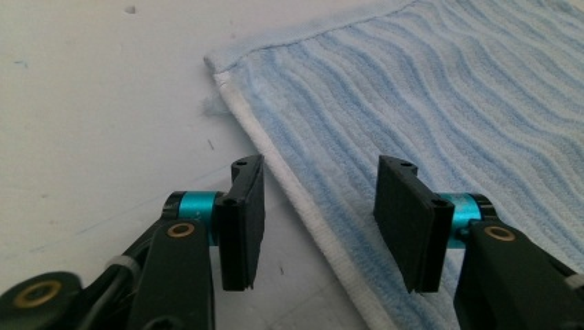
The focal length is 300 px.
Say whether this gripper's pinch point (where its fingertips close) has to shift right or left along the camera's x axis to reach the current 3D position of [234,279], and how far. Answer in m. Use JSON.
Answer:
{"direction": "left", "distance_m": 0.024}

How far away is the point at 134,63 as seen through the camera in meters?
0.140

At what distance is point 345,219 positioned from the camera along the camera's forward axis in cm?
11.1

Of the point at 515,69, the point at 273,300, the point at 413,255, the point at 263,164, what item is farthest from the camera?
the point at 515,69

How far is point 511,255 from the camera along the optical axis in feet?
0.199

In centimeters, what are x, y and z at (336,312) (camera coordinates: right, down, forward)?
(1.4, 4.7, 9.4)

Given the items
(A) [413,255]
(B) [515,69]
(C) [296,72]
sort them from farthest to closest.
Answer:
(B) [515,69] > (C) [296,72] > (A) [413,255]

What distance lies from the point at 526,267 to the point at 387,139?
0.082 metres

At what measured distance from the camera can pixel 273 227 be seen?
0.106m

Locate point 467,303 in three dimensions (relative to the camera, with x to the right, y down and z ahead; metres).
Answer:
(0.040, 0.032, 0.068)

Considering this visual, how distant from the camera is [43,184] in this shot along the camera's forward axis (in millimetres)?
104

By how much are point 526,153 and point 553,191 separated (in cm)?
2.0

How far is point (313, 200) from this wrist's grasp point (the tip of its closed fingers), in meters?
0.007

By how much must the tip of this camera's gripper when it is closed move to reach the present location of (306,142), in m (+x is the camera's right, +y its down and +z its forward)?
(-0.004, -0.016, 0.015)

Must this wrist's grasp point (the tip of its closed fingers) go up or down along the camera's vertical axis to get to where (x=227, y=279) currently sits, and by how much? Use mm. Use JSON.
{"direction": "down", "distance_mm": 21}

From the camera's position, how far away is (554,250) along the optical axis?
0.111 metres

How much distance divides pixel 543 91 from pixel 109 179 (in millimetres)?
220

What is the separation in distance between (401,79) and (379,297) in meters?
0.110

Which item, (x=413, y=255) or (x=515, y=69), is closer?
(x=413, y=255)

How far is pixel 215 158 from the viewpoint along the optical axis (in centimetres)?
11.8

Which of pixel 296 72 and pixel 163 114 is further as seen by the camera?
pixel 296 72

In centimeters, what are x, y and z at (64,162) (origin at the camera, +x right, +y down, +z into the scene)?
(-8.4, 0.0, 11.0)

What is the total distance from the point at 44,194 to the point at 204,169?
54 millimetres

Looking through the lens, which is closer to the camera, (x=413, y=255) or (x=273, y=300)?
(x=413, y=255)

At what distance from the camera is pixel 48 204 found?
10.1 centimetres

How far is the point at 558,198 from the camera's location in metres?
0.128
